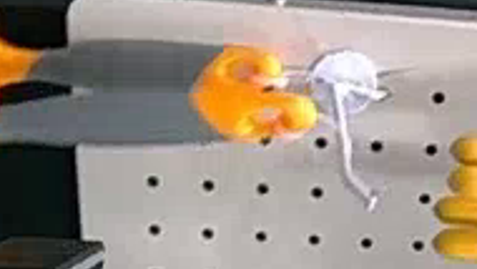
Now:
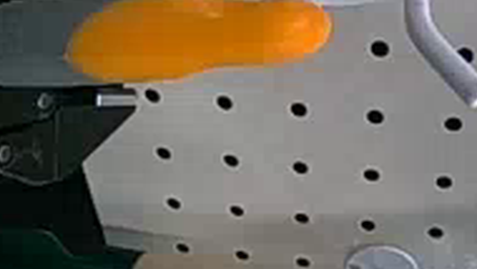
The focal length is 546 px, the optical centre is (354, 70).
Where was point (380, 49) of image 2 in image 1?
[317, 192]
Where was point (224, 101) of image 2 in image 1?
[208, 232]
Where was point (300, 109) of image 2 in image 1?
[262, 236]
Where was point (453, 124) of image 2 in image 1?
[366, 243]
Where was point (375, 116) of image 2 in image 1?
[314, 239]
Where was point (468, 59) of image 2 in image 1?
[374, 193]
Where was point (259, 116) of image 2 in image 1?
[233, 243]
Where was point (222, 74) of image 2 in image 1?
[208, 212]
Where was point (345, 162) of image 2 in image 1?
out of view
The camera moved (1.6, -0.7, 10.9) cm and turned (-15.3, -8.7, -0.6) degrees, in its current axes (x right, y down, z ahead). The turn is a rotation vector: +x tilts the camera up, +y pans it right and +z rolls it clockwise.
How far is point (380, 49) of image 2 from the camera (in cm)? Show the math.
In image 1: (317, 192)
Lens distortion: small
Corrected for the turn = (317, 192) rotated by (15.3, 8.7, 0.6) degrees = (400, 44)
Shift in x = 400 − 380 = 20 px
Pixels from centre = 400 − 354 = 46 px
Depth = (focal length × move right − pixels from centre × move ahead) ÷ shift = (546 × 1.6 − 46 × 10.9) ÷ 20 = (873.6 − 501.4) ÷ 20 = 372.2 ÷ 20 = 18.6 cm
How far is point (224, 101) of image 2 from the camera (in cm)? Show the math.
In image 1: (208, 232)
Lens distortion: small
Corrected for the turn = (208, 232) rotated by (15.3, 8.7, 0.6) degrees = (298, 78)
Shift in x = 298 − 224 = 74 px
Pixels from centre = 298 − 354 = -56 px
Depth = (focal length × move right − pixels from centre × move ahead) ÷ shift = (546 × 1.6 − (-56) × 10.9) ÷ 74 = (873.6 − (-610.4)) ÷ 74 = 1484 ÷ 74 = 20.1 cm
